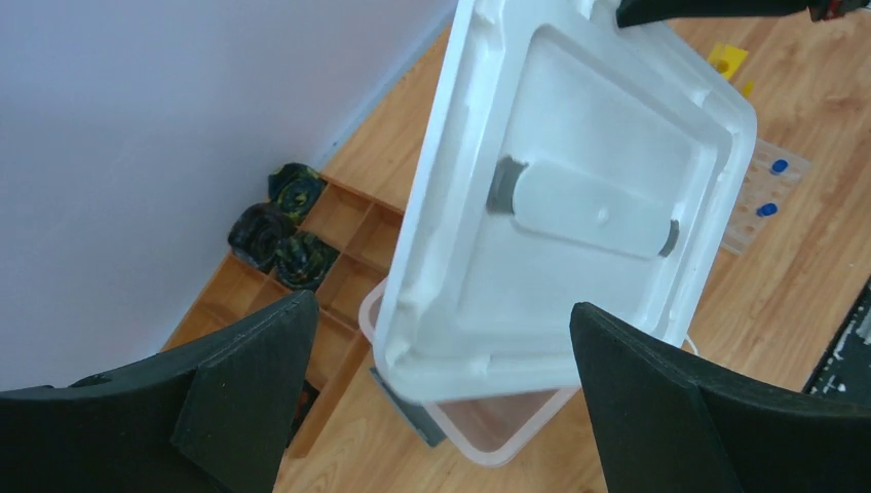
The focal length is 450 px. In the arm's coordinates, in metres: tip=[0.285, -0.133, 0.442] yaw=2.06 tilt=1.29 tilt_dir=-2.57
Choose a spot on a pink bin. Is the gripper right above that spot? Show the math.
Pink bin: at (491, 425)
Where the gripper would land: (490, 357)
Offset right in the picture ≈ -0.042 m
Offset up in the picture ≈ -0.026 m
Picture right, in the arm's axes = (cos(yaw), sin(yaw)) = (cos(2.06), sin(2.06)) = (-0.470, 0.883)
Picture up, in the arm's axes = (-sin(yaw), cos(yaw)) = (-0.883, -0.470)
Move = offset right × picture right + offset up × picture up = -0.042 × (-0.470, 0.883) + (-0.026) × (-0.883, -0.470) = (0.043, -0.025) m
Target = tip + move = (0.285, -0.133) + (0.043, -0.025) = (0.328, -0.158) m
Length of the move = √(0.043² + (-0.025)²) = 0.050 m
Lined up (within 0.02 m)? 0.050 ≥ 0.02, so no
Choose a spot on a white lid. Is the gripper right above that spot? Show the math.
White lid: at (588, 149)
Where the gripper would land: (490, 357)
Offset right in the picture ≈ 0.061 m
Offset up in the picture ≈ 0.115 m
Picture right, in the arm's axes = (cos(yaw), sin(yaw)) = (cos(2.06), sin(2.06)) = (-0.470, 0.883)
Picture up, in the arm's axes = (-sin(yaw), cos(yaw)) = (-0.883, -0.470)
Move = offset right × picture right + offset up × picture up = 0.061 × (-0.470, 0.883) + 0.115 × (-0.883, -0.470) = (-0.130, 0.000) m
Target = tip + move = (0.285, -0.133) + (-0.130, 0.000) = (0.155, -0.133) m
Length of the move = √((-0.130)² + 0.000²) = 0.130 m
Lined up (within 0.02 m)? 0.130 ≥ 0.02, so no
